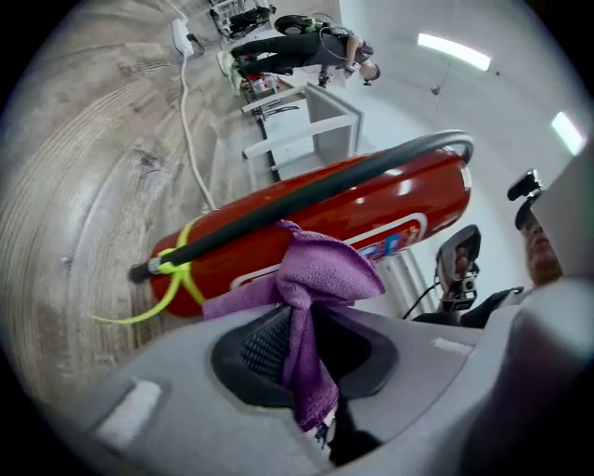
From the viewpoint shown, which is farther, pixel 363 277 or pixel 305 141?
pixel 305 141

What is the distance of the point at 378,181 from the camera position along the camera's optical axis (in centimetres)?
10.1

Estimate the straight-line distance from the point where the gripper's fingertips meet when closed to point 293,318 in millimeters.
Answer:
21

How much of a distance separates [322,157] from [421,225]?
6.248ft

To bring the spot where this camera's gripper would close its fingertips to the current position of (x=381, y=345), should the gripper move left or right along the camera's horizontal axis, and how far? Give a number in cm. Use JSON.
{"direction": "right", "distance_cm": 3.0}

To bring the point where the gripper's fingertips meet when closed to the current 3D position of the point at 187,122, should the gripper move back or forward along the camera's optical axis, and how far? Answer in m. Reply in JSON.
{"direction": "forward", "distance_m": 0.137}

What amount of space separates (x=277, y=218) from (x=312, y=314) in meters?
0.07

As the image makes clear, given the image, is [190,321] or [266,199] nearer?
[266,199]

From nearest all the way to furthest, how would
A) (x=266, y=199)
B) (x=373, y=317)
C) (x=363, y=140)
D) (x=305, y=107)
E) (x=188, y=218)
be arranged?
(x=373, y=317), (x=266, y=199), (x=188, y=218), (x=363, y=140), (x=305, y=107)

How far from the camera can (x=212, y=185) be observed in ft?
1.07

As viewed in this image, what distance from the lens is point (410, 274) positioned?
68.2 centimetres

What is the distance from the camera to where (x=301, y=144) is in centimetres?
209.0

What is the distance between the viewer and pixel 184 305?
0.12 metres

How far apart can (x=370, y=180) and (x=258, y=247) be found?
0.335 feet

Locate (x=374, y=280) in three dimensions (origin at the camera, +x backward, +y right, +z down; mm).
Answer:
(-99, 59, 35)

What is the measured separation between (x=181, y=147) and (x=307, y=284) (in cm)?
36.6

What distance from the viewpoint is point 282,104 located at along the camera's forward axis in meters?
2.43

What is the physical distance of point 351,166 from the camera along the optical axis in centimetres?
8.2

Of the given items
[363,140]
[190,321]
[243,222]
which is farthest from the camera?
[363,140]

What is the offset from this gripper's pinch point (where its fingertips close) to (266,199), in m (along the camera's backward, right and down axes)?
(-0.006, -0.035, -0.083)

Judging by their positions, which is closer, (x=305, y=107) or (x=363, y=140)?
(x=363, y=140)

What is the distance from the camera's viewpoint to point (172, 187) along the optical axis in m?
0.19

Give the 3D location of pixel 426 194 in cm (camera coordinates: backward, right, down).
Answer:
(-9.9, 11.6, -3.6)

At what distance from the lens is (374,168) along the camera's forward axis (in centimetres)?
7.8

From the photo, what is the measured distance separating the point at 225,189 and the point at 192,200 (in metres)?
0.18

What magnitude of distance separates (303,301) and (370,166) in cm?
10.2

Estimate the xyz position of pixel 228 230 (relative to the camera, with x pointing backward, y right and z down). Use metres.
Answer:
(-0.097, -0.052, -0.003)
